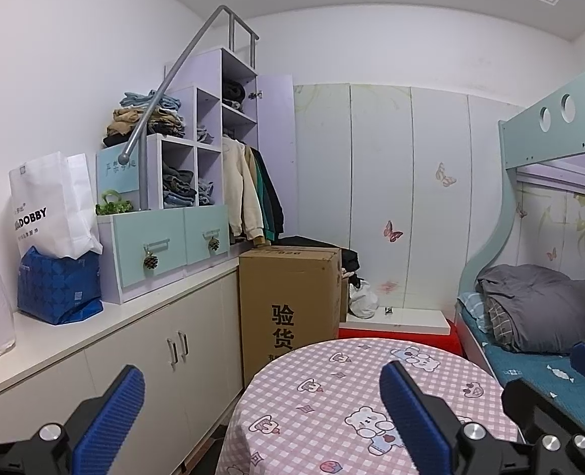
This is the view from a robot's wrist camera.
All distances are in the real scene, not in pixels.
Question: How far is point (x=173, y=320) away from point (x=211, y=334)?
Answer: Around 0.29 metres.

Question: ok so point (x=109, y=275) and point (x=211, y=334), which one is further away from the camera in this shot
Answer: Point (x=211, y=334).

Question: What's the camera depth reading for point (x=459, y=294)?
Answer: Around 1.85 metres.

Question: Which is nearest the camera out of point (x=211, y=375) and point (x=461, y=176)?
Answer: Point (x=211, y=375).

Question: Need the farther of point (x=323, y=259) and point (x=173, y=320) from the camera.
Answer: Point (x=323, y=259).

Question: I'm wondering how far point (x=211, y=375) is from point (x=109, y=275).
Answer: Around 0.65 metres.

